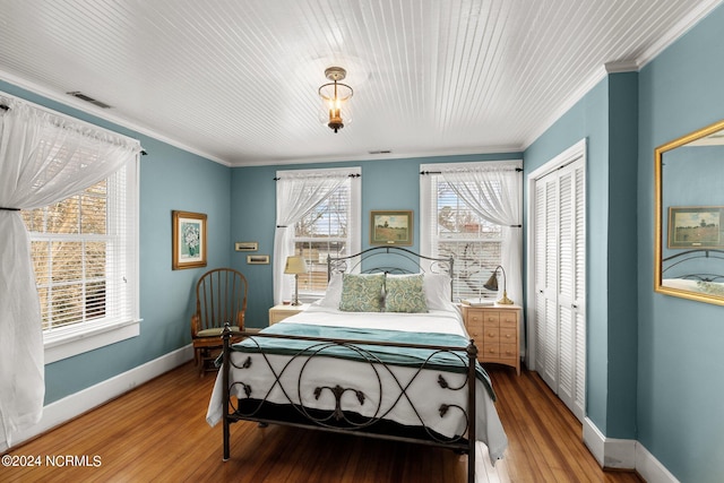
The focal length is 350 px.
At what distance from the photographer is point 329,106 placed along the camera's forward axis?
239cm

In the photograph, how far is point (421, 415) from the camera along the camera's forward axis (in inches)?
85.9

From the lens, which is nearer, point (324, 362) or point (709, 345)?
point (709, 345)

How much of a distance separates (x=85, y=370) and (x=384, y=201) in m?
3.55

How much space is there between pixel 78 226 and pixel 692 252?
4.36 meters

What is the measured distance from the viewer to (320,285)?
4.89 metres

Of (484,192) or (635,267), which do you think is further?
(484,192)

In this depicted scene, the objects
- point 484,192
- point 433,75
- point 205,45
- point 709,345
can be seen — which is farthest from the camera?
point 484,192

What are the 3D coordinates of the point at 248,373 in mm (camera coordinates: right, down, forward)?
(-804, 937, 2512)

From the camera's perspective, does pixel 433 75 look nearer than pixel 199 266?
Yes

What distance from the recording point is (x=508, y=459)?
7.97ft

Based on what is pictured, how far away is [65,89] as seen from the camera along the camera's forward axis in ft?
8.95

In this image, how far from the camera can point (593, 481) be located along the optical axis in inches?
86.2

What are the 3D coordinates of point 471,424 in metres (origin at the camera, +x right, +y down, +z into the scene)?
(0.63, 1.06, 2.06)

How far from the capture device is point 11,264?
240cm

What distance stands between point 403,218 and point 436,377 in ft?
8.92

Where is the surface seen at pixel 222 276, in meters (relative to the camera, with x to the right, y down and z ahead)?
(-1.91, 0.48, 4.85)

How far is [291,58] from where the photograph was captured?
225cm

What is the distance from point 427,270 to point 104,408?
142 inches

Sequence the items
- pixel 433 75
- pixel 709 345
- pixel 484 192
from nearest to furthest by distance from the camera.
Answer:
pixel 709 345 → pixel 433 75 → pixel 484 192

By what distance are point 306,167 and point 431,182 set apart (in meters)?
1.75

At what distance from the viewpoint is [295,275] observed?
181 inches

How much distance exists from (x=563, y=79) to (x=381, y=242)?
2705 millimetres
